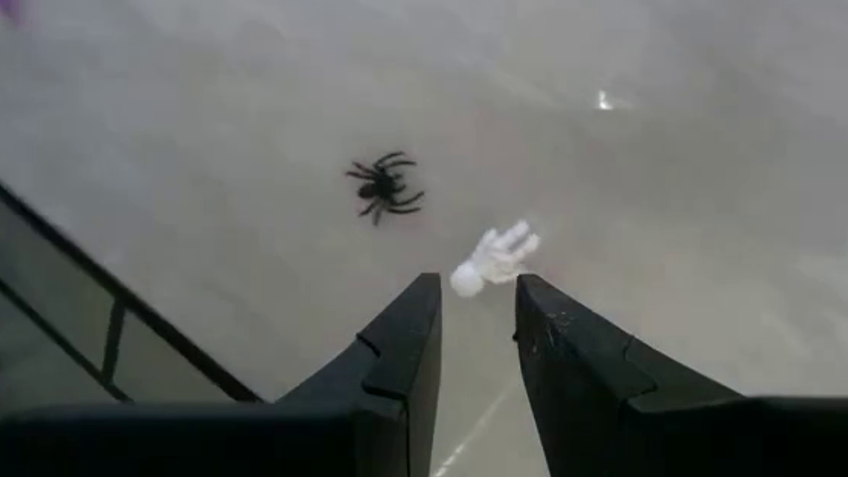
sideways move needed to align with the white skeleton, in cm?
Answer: I'd say 0.8 centimetres to the right.
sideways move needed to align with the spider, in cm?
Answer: I'd say 3.5 centimetres to the left.
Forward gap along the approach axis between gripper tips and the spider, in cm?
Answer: 8.9 centimetres ahead.
